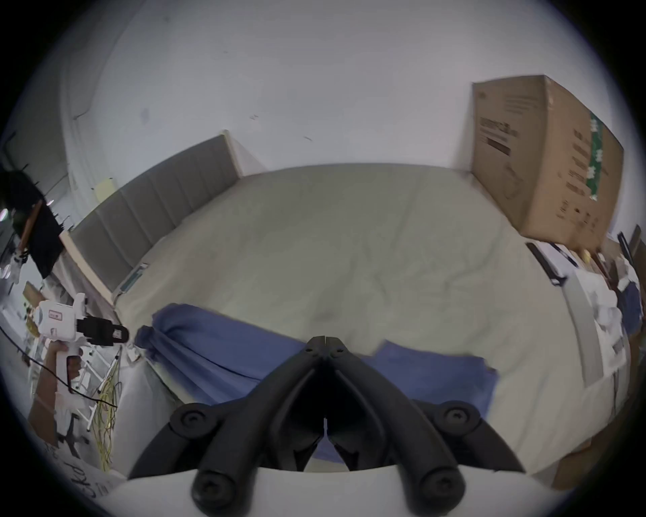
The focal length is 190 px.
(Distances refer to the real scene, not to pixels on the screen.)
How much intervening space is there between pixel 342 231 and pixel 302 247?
114 millimetres

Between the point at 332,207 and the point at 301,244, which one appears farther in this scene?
the point at 332,207

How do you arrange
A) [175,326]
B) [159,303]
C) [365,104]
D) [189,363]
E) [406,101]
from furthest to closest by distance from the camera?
[365,104] > [406,101] > [159,303] > [175,326] > [189,363]

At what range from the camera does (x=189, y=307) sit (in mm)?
362

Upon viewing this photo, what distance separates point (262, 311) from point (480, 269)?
0.47 metres

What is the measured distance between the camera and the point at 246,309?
0.36 metres

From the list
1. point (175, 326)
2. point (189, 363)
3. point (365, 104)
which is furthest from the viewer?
point (365, 104)

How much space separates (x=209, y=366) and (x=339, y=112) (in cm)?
113.9

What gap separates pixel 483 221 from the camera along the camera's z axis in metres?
0.44

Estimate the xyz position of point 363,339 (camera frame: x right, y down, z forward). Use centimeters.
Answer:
(6.4, 12.5, 27.8)

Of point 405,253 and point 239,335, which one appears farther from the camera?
point 405,253

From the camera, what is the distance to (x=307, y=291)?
367 mm

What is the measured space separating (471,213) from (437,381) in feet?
1.74

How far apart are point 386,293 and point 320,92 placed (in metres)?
1.04

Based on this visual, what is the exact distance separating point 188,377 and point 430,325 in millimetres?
421

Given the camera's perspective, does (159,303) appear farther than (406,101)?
No

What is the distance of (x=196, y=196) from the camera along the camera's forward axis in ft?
3.04

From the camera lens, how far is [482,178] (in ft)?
2.08

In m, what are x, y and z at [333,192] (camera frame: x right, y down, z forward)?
(0.040, -0.252, 0.699)

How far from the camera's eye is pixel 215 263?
0.49m

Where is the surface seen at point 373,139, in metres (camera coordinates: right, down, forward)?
(0.268, -0.631, 0.869)

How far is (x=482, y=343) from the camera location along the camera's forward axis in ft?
0.72

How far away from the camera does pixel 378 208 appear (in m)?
0.56
